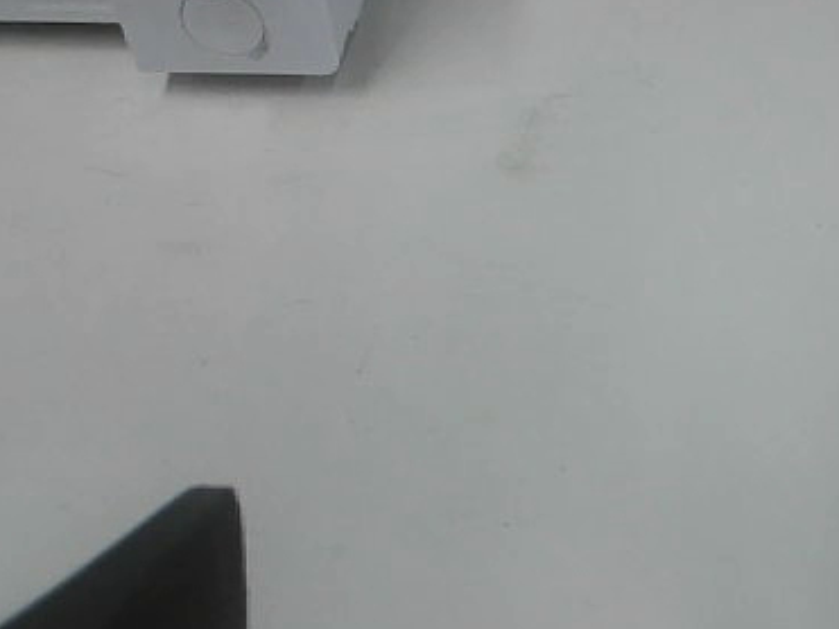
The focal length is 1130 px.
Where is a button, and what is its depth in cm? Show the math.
Location: (222, 21)
Endpoints: (182, 22), (263, 22)
Span in the image = 263 - 182 = 81 px
Actual span ≈ 3.6 cm
Distance from the camera = focal length · actual span / span in the image = 1130 · 3.6 / 81 = 50.2 cm
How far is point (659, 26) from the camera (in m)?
0.564
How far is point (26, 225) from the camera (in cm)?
47.8
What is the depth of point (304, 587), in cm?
37.0
